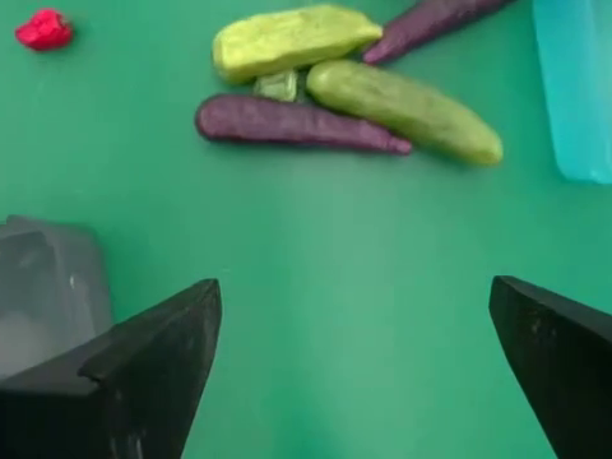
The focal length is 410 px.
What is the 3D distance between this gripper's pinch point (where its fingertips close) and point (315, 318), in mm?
247

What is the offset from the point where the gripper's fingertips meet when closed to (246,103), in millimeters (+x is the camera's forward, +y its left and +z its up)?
(199, 56, 110)

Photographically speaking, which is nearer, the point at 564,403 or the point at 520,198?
the point at 564,403

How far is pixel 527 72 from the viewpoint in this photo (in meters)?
0.36

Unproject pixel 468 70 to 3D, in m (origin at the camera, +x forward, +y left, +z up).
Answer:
(0.359, -0.140, 0.137)

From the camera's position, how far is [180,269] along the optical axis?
13.57 inches

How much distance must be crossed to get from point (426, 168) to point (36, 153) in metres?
0.32

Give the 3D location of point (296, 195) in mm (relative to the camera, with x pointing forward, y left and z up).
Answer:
(350, 8, 28)

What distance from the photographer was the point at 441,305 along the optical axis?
1.168ft

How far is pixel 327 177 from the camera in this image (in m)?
0.35

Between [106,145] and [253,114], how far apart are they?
0.13m

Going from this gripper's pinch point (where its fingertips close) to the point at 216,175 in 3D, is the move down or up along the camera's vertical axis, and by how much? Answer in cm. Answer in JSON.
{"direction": "up", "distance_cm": 6.3}

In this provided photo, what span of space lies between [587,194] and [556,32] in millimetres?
139

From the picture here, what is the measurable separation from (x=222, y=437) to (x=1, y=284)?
0.21 m

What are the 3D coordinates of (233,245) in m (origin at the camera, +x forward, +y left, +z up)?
(0.347, 0.058, -0.013)

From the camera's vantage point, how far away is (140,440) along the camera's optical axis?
0.238ft

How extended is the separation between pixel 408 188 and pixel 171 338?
0.987 feet

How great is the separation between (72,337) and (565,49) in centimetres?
44.8

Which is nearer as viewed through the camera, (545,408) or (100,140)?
(545,408)

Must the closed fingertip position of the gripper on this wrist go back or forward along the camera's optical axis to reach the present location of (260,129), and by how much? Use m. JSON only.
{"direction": "forward", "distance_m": 0.203}

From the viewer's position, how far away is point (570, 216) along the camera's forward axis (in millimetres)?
363

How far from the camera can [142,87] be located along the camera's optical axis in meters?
0.35

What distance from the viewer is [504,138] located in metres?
0.36

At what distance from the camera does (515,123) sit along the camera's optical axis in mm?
361

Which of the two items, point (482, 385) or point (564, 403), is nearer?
point (564, 403)
